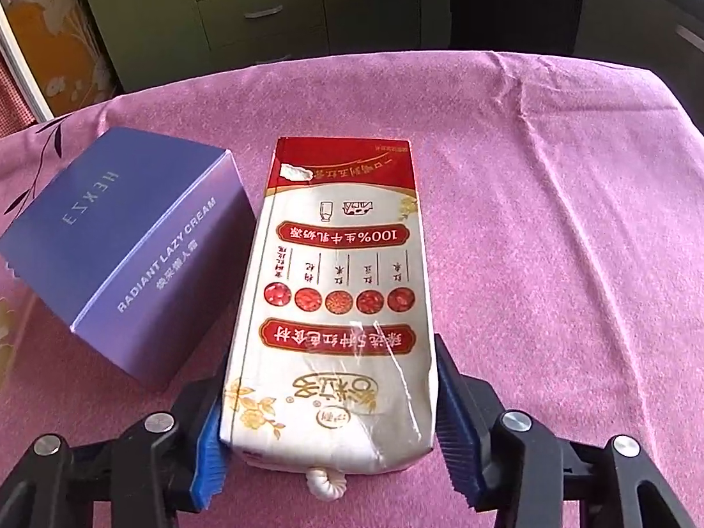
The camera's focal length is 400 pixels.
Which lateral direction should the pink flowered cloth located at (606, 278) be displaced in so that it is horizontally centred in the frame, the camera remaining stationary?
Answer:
left
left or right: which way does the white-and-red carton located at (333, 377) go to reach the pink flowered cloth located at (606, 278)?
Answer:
right
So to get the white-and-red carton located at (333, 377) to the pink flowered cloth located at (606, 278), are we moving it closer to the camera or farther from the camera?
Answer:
farther
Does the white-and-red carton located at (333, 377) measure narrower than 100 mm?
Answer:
yes
